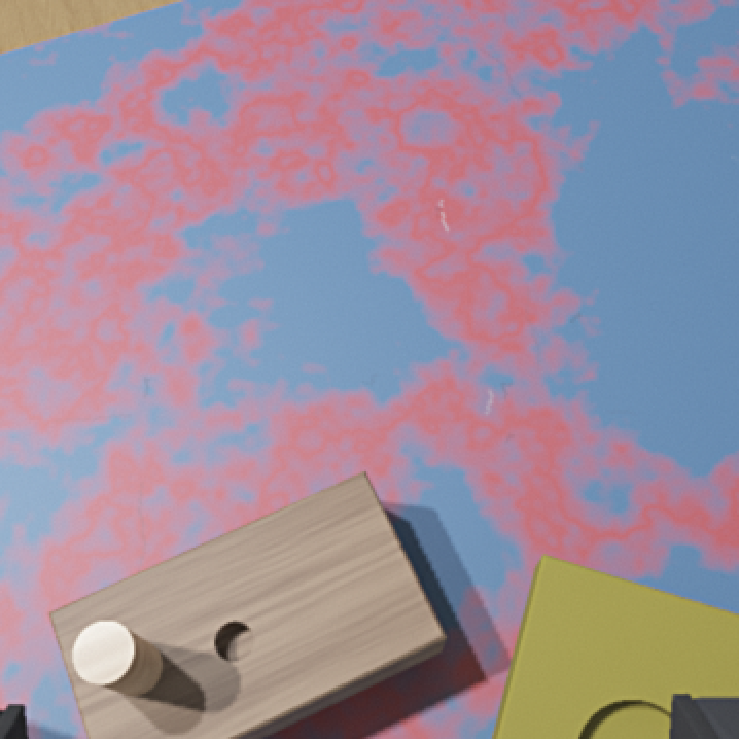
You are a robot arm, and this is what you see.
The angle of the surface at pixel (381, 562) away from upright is 90°.
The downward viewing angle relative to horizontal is 66°.
